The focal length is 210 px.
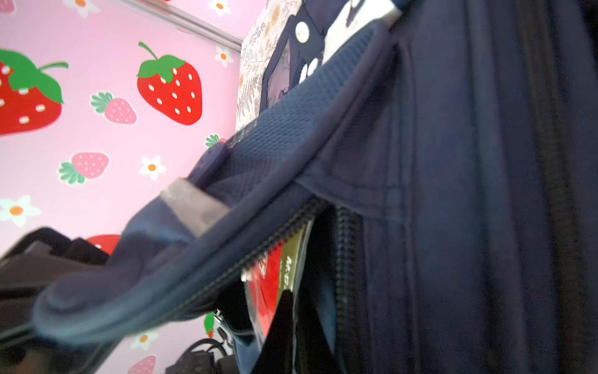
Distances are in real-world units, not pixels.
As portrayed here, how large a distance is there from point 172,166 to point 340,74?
2.147ft

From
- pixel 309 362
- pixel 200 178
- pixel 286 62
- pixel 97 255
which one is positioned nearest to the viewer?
pixel 309 362

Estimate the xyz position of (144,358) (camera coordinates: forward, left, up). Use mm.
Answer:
(574, 415, -455)

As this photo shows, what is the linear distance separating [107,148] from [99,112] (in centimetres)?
8.3

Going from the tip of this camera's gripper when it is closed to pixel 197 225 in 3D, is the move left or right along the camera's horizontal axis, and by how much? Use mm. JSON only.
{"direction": "left", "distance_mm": 32}

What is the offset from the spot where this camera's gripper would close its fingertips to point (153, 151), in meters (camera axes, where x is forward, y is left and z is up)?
(0.491, 0.396, 0.129)

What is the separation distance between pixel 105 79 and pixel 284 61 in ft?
1.780

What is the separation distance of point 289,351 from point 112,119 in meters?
0.694

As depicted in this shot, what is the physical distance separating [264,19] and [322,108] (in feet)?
1.879

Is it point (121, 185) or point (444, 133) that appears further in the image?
point (121, 185)

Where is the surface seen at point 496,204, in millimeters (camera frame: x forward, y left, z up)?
(56, -53, -6)

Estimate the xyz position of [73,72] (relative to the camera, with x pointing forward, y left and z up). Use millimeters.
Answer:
(496, 528, 243)

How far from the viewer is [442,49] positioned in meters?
0.065

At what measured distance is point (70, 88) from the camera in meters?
0.494

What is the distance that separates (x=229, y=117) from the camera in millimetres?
702

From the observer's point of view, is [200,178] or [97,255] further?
[97,255]

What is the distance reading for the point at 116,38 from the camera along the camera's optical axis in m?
0.541

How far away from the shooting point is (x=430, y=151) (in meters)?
0.063

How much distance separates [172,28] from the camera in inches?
24.05

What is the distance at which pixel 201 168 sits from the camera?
0.311 ft

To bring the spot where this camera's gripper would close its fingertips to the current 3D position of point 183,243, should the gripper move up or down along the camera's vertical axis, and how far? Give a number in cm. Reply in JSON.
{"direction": "up", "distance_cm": 3.2}

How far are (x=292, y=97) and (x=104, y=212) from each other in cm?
65.8

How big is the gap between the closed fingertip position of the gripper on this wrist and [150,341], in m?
0.730

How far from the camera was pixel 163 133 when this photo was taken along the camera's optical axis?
60.0 cm

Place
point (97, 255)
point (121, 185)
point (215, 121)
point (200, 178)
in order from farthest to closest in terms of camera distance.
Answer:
point (215, 121) > point (121, 185) > point (97, 255) > point (200, 178)

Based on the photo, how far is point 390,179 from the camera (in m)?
0.067

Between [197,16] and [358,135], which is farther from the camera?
[197,16]
